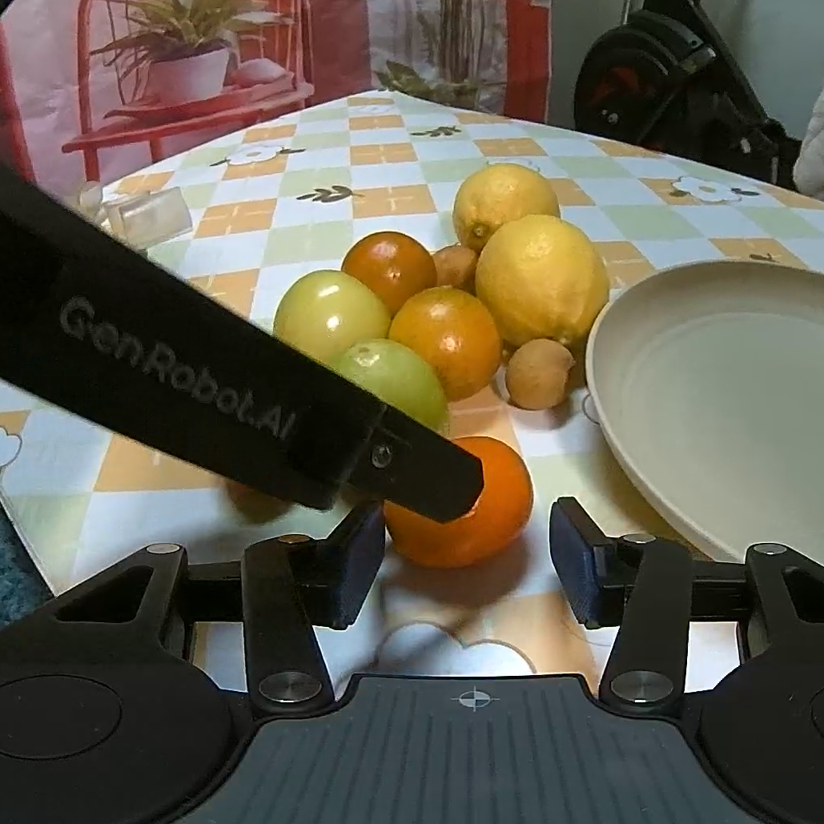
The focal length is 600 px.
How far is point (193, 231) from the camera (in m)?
0.37
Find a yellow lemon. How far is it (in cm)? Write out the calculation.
Pixel: (541, 276)
Endpoints: (475, 280), (608, 282)
Size in pixels = √((608 - 475)² + (282 - 280)²) = 133 px
True size ≈ 5.5 cm
Depth = focal length · true size / size in pixels = 600 · 5.5 / 133 = 24.8 cm
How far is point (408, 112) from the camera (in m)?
0.59
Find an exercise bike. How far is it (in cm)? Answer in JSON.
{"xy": [661, 81], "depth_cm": 113.2}
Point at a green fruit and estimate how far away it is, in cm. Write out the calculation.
Pixel: (390, 370)
Endpoints: (351, 347), (447, 406)
Size in pixels = √((447 - 351)² + (406 - 347)²) = 113 px
True size ≈ 3.6 cm
Depth = focal length · true size / size in pixels = 600 · 3.6 / 113 = 19.1 cm
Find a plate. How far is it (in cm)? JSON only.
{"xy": [768, 403], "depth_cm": 22.5}
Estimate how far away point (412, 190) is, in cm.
40.9
